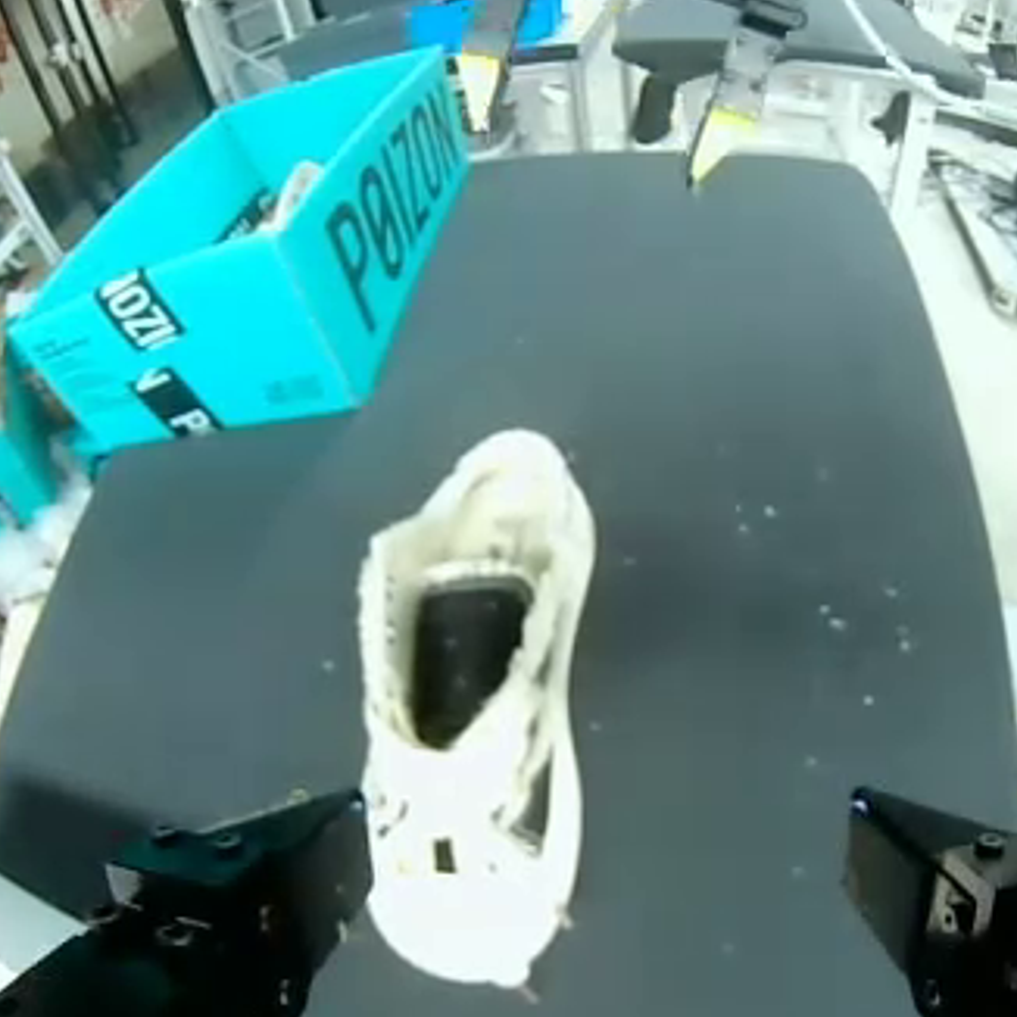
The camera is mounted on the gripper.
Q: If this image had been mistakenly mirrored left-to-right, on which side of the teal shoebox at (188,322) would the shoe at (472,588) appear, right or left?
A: left
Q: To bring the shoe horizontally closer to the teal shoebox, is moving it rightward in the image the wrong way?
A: yes
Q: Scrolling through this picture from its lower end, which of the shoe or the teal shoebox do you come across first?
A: the shoe
